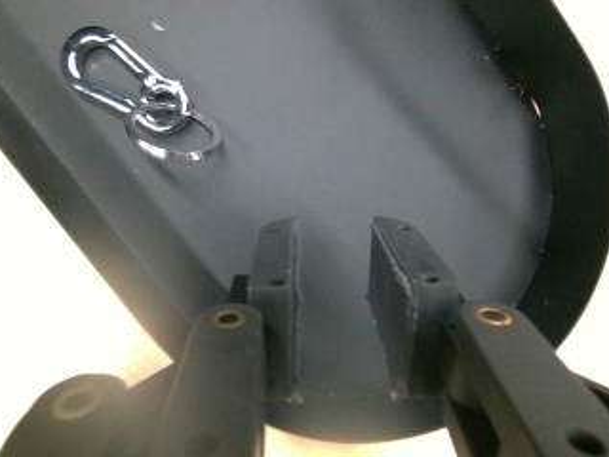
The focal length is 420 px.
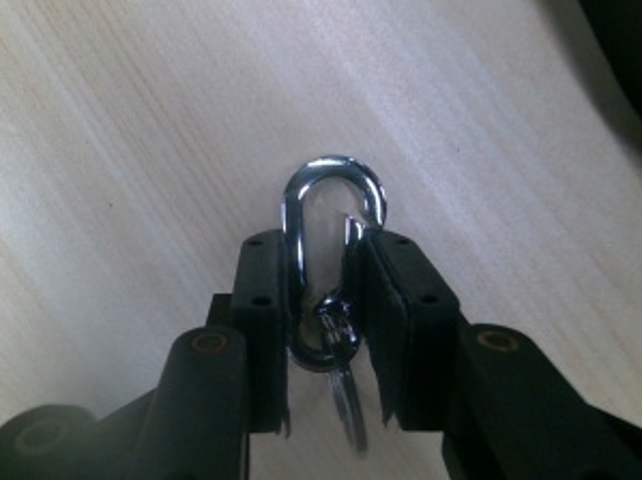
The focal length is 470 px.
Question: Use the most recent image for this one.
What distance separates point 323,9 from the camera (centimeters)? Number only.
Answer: 10.2

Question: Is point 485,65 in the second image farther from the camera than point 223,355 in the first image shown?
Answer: Yes

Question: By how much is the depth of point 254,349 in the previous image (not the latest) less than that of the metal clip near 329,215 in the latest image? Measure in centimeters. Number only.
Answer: 2.9

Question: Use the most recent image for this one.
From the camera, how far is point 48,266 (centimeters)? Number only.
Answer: 10.9

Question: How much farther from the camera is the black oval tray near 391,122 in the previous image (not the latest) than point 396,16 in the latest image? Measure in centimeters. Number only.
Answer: 5.0

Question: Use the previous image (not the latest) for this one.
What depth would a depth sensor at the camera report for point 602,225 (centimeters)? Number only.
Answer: 13.5

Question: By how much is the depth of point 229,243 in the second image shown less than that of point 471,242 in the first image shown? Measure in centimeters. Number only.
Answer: 4.6

